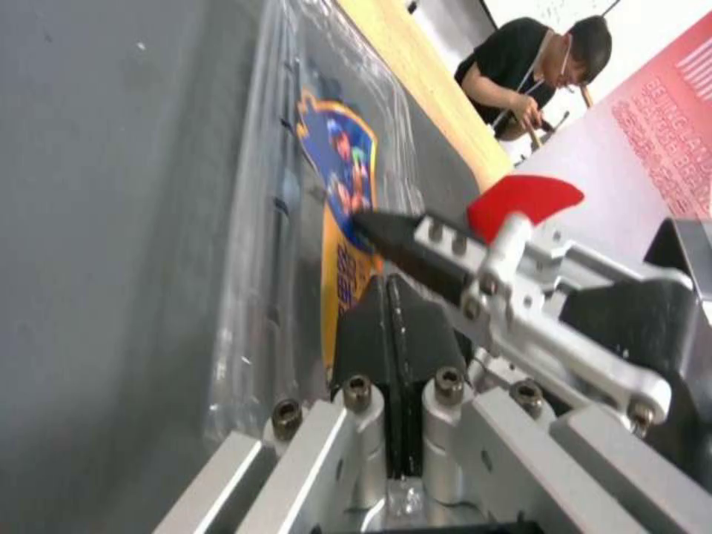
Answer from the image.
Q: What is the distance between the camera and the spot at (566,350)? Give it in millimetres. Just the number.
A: 102
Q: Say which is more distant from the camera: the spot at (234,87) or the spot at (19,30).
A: spot at (234,87)
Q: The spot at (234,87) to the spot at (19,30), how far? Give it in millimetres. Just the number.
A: 80
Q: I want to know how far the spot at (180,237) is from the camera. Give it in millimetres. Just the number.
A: 124
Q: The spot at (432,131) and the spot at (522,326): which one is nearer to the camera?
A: spot at (522,326)
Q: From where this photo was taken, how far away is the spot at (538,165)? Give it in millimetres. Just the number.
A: 328
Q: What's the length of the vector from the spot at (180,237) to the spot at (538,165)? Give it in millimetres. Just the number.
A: 314
